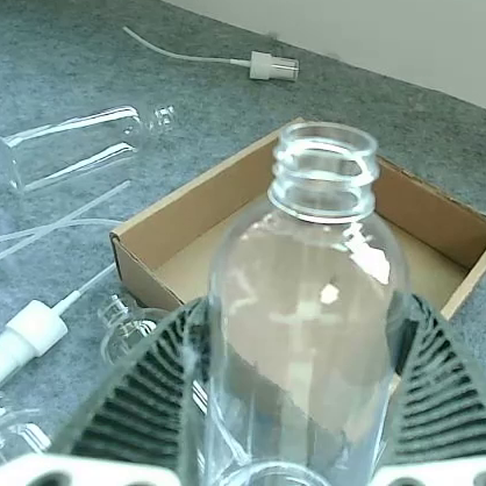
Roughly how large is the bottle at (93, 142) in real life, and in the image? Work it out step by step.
True span ~ 12.1 cm
Edge pixels: (8, 165), (176, 121)
Span in pixels = sqrt((176 - 8)**2 + (165 - 121)**2) = 174 px
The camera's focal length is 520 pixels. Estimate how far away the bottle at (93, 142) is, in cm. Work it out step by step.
Distance = focal length * true span / span in pixels = 520 * 12.1 / 174 = 36.2 cm
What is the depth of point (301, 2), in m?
0.48
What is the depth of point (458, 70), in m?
0.46
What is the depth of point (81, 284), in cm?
28.5
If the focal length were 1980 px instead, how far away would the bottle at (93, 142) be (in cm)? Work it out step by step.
Distance = focal length * true span / span in pixels = 1980 * 12.1 / 174 = 137.7 cm
